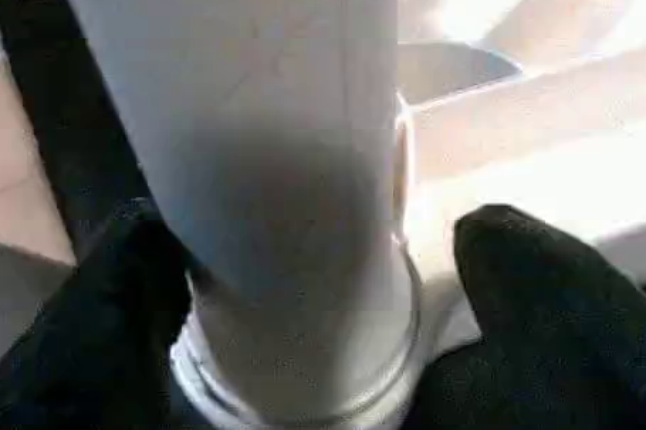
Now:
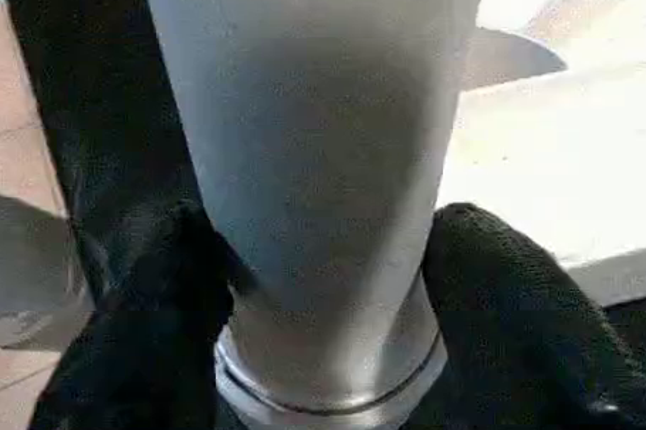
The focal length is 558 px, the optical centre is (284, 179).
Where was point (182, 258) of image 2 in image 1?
on the gripper
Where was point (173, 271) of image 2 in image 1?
on the gripper
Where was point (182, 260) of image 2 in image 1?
on the gripper
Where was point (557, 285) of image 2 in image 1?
on the gripper
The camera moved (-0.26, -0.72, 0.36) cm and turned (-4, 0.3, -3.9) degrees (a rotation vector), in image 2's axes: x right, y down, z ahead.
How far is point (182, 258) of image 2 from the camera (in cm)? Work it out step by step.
Match in image 1: it moves with the camera, so can't triangulate
Estimated depth ≈ 8.5 cm
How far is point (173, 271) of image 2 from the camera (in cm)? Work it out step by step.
Match in image 1: it moves with the camera, so can't triangulate
Estimated depth ≈ 8.2 cm
